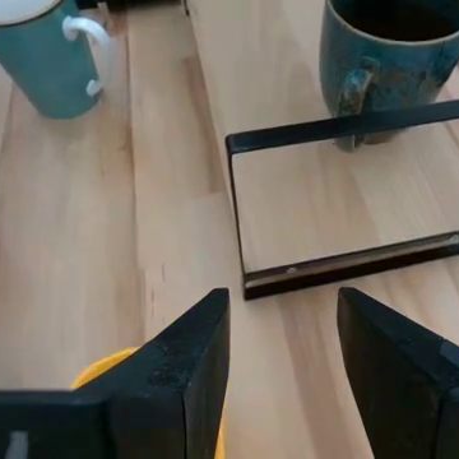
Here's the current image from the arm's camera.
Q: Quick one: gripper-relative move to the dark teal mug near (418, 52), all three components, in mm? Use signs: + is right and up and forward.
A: 92, 70, 178
